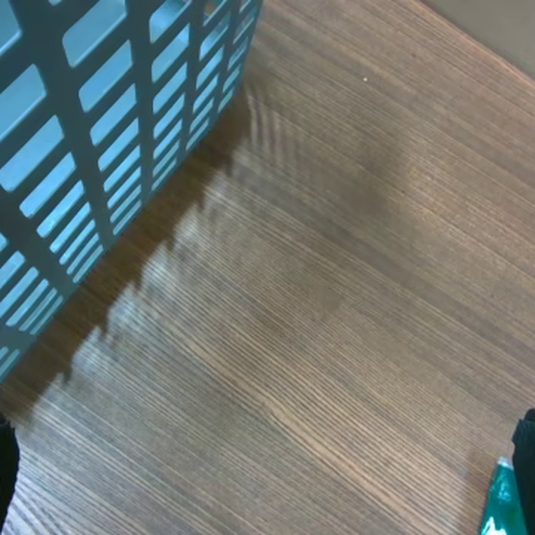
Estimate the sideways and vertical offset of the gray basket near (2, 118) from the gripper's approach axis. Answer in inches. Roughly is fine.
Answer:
left 3, then up 2
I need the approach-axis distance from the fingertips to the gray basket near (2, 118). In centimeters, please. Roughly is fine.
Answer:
6
